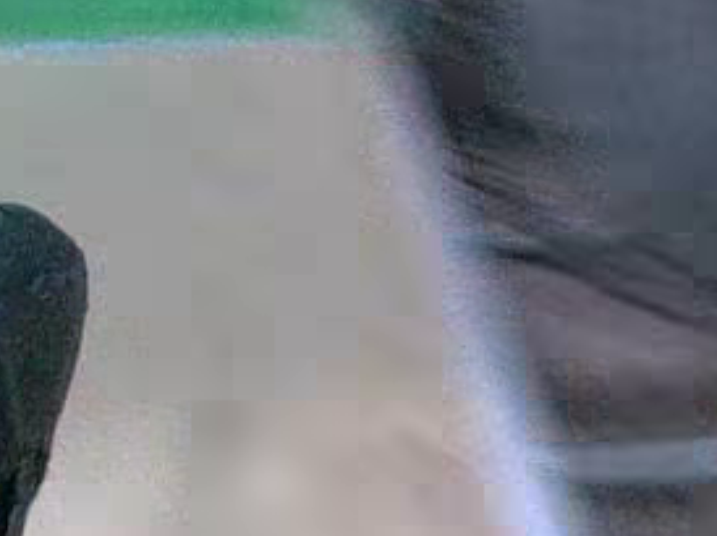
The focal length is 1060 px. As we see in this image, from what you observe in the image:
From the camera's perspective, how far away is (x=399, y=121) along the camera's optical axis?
11.32 inches

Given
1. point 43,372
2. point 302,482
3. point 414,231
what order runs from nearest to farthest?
point 43,372 → point 302,482 → point 414,231

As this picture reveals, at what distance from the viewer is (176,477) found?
19.9 cm

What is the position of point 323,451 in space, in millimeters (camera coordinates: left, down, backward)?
(7, 35, -205)

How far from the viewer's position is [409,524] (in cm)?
19.4

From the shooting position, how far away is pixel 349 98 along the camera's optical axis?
293 mm

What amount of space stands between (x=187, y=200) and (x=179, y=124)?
0.031 meters

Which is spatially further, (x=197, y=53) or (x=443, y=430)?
(x=197, y=53)

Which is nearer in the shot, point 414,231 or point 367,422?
point 367,422

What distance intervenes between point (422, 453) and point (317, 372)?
0.029 meters

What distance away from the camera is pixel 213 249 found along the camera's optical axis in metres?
0.249

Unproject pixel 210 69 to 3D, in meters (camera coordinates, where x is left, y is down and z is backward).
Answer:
(0.043, -0.057, -0.302)

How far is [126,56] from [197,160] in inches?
2.17

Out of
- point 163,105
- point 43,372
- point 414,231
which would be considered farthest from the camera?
point 163,105

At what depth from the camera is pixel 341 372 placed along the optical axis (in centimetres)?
22.1

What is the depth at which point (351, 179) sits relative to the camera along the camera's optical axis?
10.56 inches

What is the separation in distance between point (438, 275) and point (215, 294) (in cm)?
5.1

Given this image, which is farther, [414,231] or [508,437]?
[414,231]

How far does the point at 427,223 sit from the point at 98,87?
0.345ft

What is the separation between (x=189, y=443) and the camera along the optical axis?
206mm

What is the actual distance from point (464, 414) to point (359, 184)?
3.00 inches

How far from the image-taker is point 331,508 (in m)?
0.195

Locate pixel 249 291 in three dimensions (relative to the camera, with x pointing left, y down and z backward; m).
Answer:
(0.024, 0.005, -0.239)
